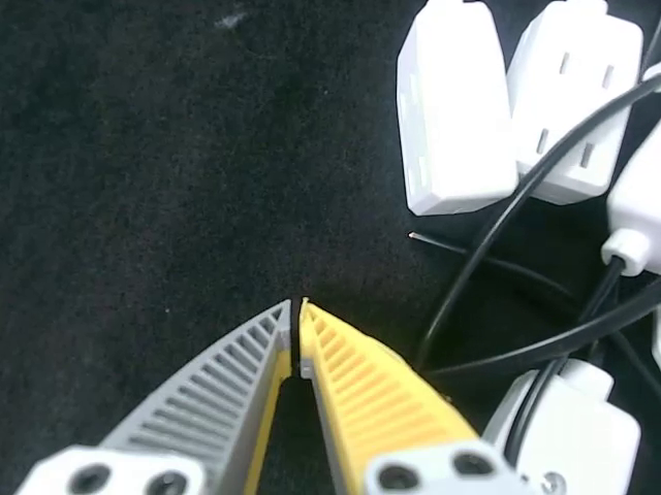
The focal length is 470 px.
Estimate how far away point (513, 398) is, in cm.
11.2
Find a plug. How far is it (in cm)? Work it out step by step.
Pixel: (452, 103)
Edge pixels: (398, 111), (507, 99)
Apparent size = √((507 − 398)² + (111 − 99)²) = 110 px
True size ≈ 2.6 cm
Depth = focal length × true size ÷ apparent size = 470 × 2.6 ÷ 110 = 11.1 cm
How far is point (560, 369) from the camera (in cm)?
11.5
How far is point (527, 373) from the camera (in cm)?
11.6
